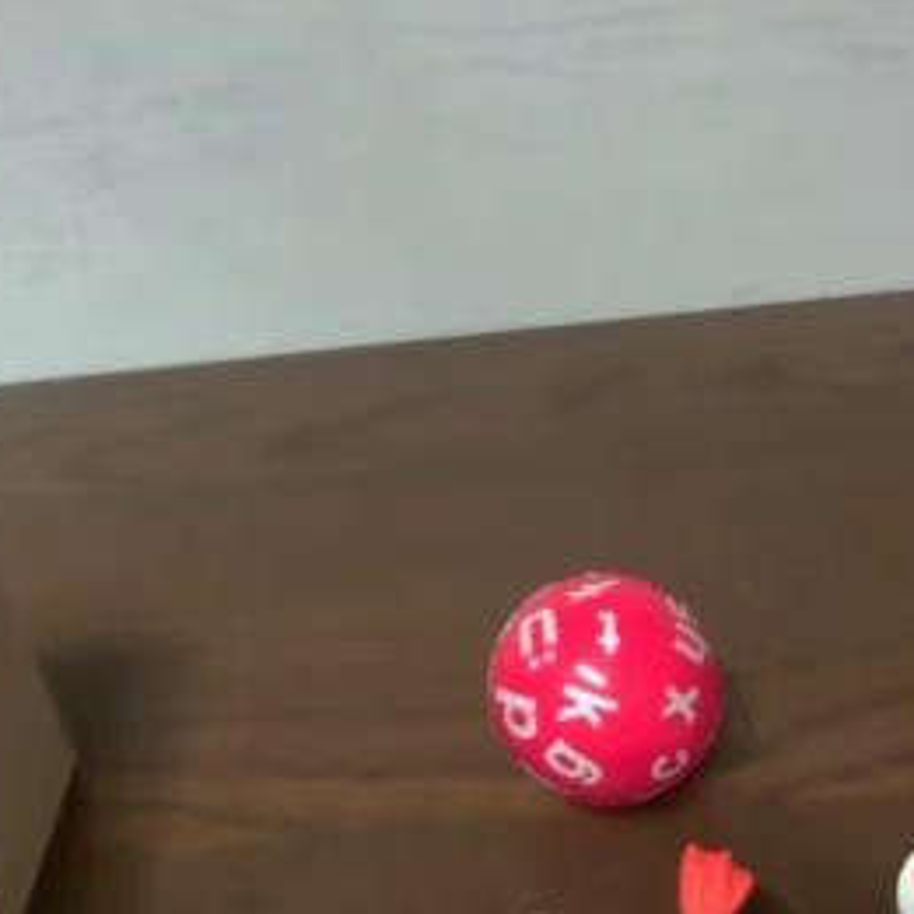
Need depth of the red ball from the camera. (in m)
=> about 0.284 m
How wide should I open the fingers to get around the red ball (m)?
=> about 0.059 m
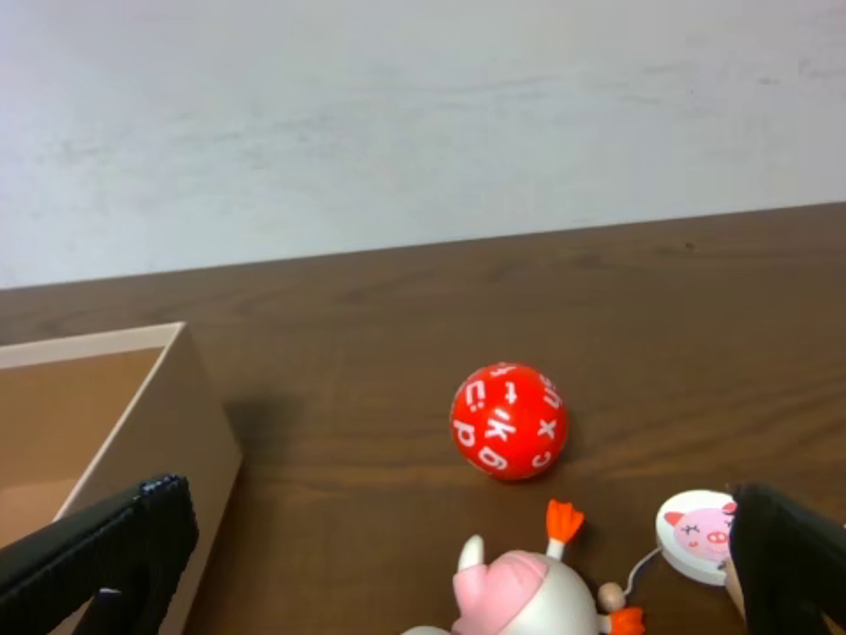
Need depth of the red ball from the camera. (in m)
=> about 0.284 m
